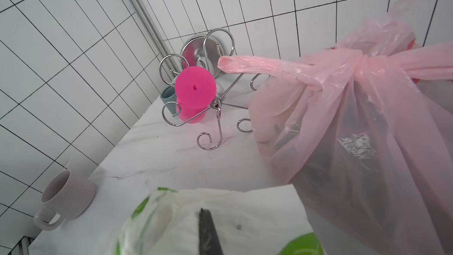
- How far from the camera would you say the chrome hook stand located at column 215, row 103 is? Roughly is fine. Reply in plain English.
- 359 mm or so.
- The gripper tips — how far from the pink disc located at column 194, row 82? Roughly is fine. Reply in plain English.
- About 276 mm.
- How far is the chrome hook stand located at column 215, row 103 displaced sideways from the gripper fingers? Roughly is fine. Reply in plain English.
- Around 27 mm right.
